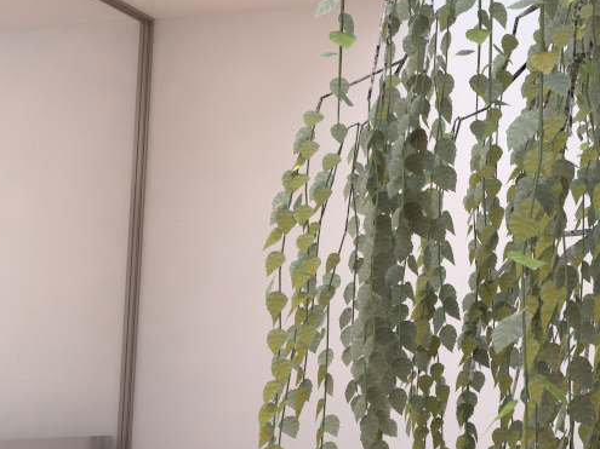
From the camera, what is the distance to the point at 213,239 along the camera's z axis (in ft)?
14.8

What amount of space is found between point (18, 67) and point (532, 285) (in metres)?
3.60

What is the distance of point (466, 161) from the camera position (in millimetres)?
4046

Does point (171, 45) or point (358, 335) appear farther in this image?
point (171, 45)

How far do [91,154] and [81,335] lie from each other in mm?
686

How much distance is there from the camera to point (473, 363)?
3.49ft

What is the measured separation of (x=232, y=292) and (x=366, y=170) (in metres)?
3.50

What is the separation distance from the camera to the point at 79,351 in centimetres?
434

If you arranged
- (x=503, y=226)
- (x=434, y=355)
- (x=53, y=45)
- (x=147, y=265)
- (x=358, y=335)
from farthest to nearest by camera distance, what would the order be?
1. (x=147, y=265)
2. (x=53, y=45)
3. (x=503, y=226)
4. (x=434, y=355)
5. (x=358, y=335)

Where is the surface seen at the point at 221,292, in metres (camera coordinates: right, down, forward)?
(-0.28, 0.27, 4.45)

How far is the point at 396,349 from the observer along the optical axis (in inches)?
35.5

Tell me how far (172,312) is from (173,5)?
4.04ft

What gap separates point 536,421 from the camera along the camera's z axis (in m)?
0.78

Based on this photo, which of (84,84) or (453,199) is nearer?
(453,199)

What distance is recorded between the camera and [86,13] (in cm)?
450

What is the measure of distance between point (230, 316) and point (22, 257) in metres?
0.73

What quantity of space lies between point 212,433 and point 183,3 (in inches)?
67.6

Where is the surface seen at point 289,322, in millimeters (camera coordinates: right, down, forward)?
(-32, 383, 4288)

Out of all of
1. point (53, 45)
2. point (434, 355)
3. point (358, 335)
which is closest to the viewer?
point (358, 335)

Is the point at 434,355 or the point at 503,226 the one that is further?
the point at 503,226

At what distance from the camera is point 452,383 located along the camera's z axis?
3918 millimetres

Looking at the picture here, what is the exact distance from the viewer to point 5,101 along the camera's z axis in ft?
13.5

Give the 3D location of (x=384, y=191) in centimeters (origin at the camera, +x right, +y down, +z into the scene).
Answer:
(7, -3, 94)
